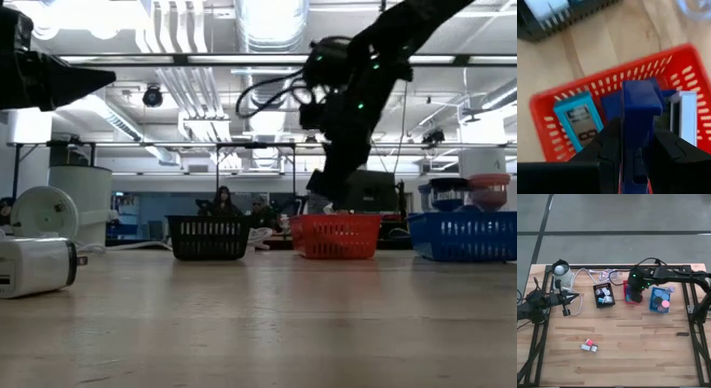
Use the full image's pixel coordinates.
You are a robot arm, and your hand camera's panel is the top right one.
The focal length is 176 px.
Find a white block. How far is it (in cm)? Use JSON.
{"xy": [688, 118], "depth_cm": 16.4}
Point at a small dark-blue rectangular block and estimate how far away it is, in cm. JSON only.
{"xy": [640, 105], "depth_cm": 7.0}
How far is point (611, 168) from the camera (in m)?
0.06
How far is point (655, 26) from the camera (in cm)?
21.7
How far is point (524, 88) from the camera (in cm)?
20.2
